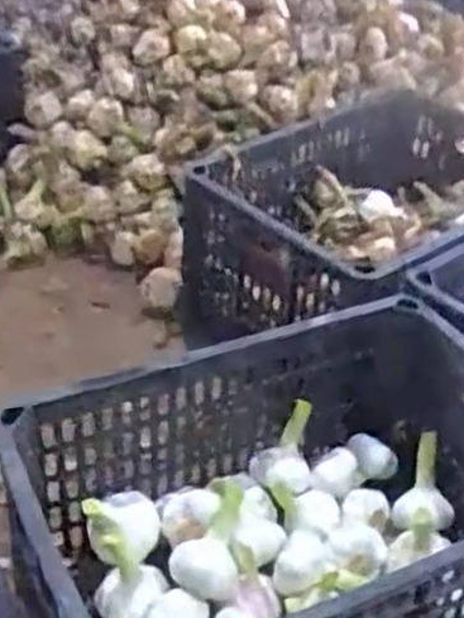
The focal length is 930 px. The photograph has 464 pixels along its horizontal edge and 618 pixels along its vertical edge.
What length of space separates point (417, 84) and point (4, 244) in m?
0.711

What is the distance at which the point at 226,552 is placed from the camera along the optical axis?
82.8 cm

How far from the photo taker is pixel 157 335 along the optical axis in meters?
1.210

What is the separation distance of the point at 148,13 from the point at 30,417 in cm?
80.1

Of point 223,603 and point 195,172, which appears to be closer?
point 223,603

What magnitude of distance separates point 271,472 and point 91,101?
0.675 metres

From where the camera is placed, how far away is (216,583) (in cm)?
81.6

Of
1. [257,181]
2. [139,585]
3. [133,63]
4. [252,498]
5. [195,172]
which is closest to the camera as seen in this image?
[139,585]

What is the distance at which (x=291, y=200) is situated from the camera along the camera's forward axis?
1264 mm

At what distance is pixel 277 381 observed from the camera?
34.95 inches

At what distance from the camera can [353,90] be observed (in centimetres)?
153.7

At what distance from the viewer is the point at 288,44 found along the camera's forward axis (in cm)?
142.7

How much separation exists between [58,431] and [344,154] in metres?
0.718

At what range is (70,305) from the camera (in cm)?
126.4

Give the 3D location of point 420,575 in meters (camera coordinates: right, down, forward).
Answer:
(0.139, 0.197, 0.672)

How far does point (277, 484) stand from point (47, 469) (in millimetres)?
222

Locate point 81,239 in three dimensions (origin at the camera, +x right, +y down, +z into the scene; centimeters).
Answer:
(-21.3, -9.8, 132.8)

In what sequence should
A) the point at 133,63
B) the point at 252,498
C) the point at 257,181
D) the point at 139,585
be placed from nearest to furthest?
the point at 139,585 < the point at 252,498 < the point at 257,181 < the point at 133,63

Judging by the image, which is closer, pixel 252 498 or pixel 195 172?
pixel 252 498

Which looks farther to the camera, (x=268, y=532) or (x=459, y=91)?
(x=459, y=91)

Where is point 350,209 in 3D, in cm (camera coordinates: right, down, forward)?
(16.0, -13.3, 124.8)

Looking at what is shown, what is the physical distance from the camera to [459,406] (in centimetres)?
91.1

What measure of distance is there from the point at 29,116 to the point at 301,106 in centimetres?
39.8
